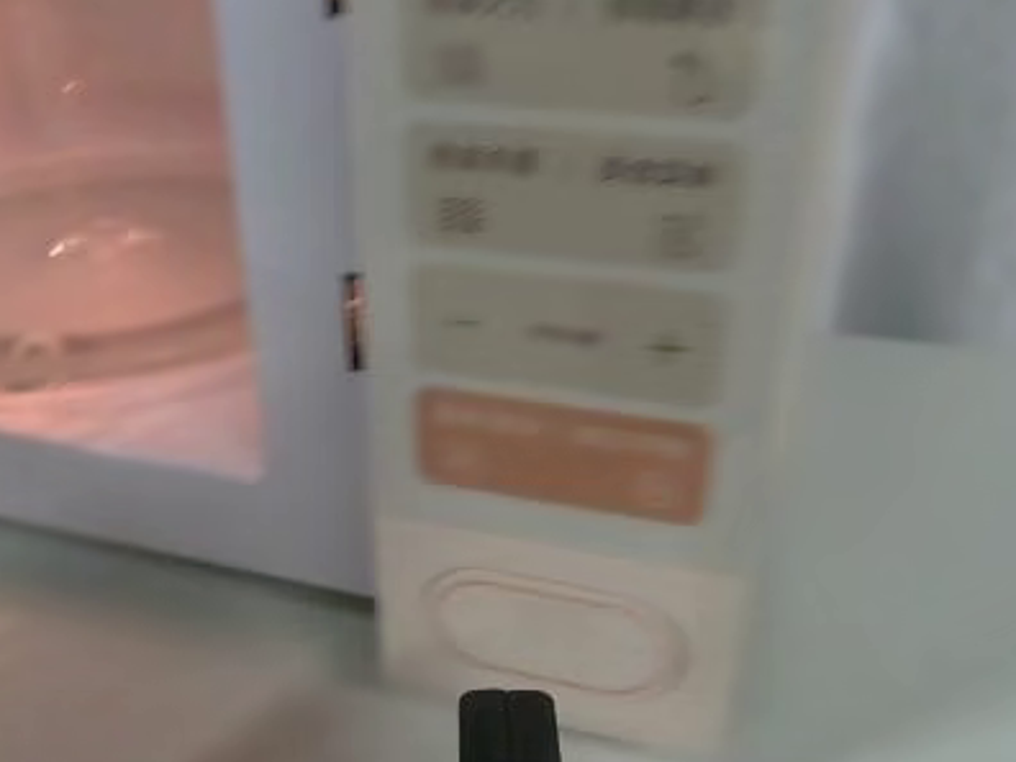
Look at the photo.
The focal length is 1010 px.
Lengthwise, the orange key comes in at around 5.7cm.
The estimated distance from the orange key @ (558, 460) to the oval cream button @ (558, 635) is 4.5cm.
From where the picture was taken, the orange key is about 19.8cm away.
